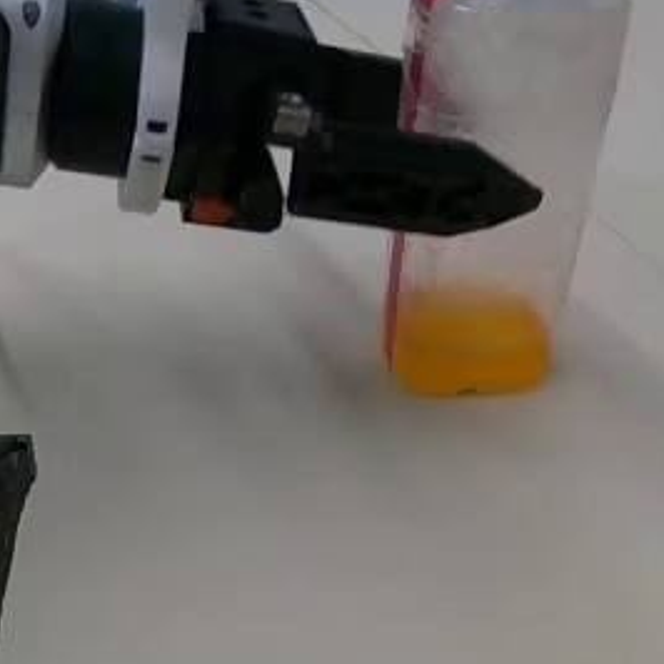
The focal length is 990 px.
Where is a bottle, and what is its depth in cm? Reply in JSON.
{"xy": [498, 73], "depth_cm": 26.9}
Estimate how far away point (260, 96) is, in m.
0.26
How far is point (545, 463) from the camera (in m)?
0.31
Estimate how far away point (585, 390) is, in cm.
33.8
